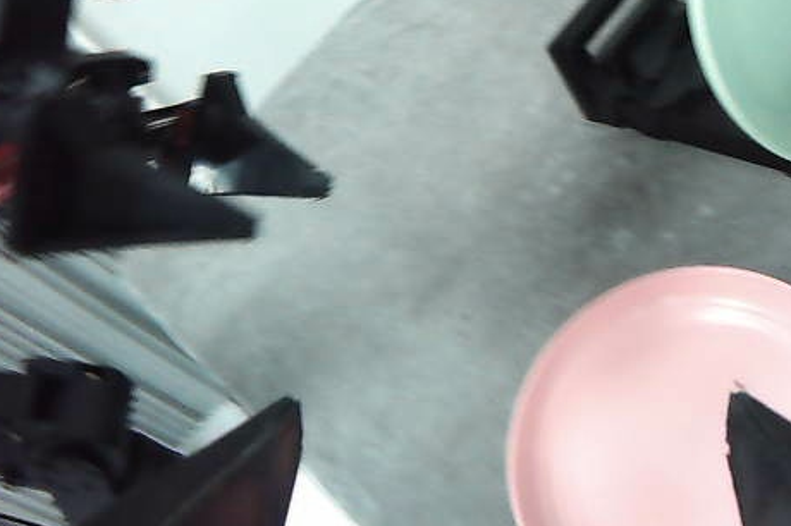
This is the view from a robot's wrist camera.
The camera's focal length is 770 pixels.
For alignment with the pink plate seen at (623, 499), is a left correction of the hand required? no
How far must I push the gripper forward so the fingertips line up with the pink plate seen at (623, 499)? 9.3 inches
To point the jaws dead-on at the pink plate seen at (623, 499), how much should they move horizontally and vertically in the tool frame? right by 2.3 inches, down by 8.4 inches
